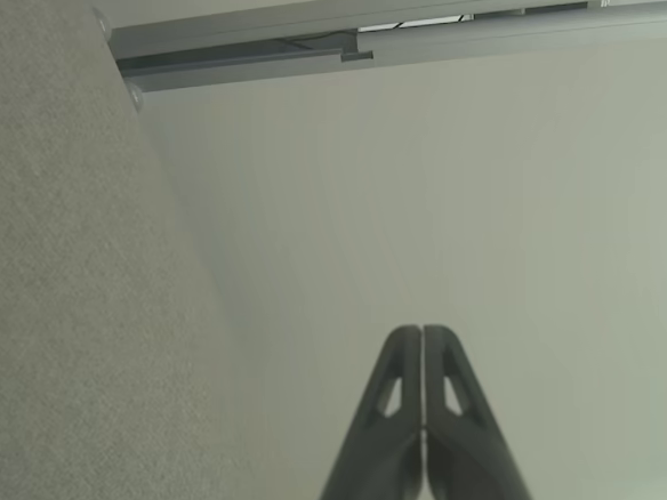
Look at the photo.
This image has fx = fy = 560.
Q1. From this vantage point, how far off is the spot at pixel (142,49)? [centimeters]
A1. approximately 63.9 centimeters

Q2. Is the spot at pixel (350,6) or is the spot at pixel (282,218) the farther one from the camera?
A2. the spot at pixel (282,218)

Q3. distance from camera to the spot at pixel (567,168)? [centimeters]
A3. approximately 67.3 centimeters

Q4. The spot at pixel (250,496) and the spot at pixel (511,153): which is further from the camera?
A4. the spot at pixel (511,153)

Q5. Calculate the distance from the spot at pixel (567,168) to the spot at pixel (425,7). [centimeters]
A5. approximately 25.7 centimeters

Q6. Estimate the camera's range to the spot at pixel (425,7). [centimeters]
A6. approximately 58.8 centimeters

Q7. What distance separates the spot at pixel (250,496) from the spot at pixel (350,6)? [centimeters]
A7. approximately 48.2 centimeters

